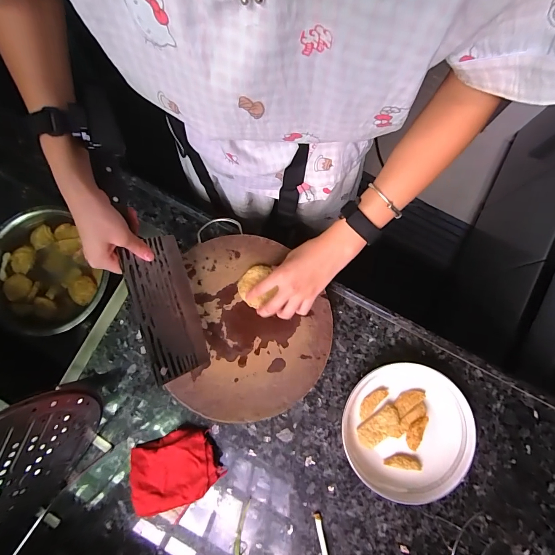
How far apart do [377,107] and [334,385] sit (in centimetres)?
41.5

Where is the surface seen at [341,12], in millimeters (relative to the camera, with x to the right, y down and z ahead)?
(37, -154, 185)

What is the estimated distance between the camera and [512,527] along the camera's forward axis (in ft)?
1.58

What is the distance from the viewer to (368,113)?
0.26m

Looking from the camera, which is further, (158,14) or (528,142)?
(528,142)

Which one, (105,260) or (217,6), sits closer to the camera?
(217,6)

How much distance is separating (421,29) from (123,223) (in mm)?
337

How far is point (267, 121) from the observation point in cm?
28.6

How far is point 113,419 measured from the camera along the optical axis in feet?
1.69

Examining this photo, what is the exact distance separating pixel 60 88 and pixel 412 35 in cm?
35.2

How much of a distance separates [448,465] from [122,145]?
626 millimetres

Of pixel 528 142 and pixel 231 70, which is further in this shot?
pixel 528 142

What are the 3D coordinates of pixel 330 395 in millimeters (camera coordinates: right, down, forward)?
(88, 196, 520)

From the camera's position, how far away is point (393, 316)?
53.3 cm

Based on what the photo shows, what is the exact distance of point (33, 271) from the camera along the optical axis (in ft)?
2.27

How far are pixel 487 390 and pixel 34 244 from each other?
93.4 cm

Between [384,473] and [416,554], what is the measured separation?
132 mm

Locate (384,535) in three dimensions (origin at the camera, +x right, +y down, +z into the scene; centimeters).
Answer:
(16.6, 40.2, 48.6)

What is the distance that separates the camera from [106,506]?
48.9cm

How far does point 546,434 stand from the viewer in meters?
0.51

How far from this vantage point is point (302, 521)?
489 millimetres

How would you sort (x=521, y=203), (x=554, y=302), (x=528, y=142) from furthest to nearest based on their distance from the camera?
(x=528, y=142)
(x=521, y=203)
(x=554, y=302)

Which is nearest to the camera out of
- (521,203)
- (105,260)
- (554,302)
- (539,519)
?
(105,260)
